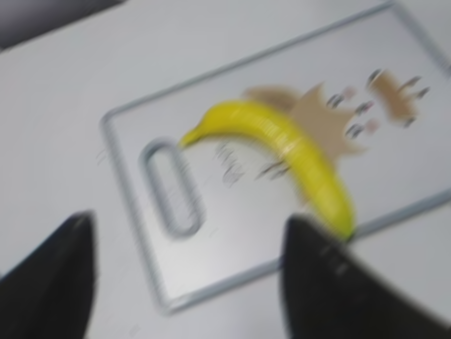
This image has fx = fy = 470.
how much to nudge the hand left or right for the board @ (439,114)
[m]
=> 0.252 to the right
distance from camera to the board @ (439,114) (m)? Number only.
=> 0.475
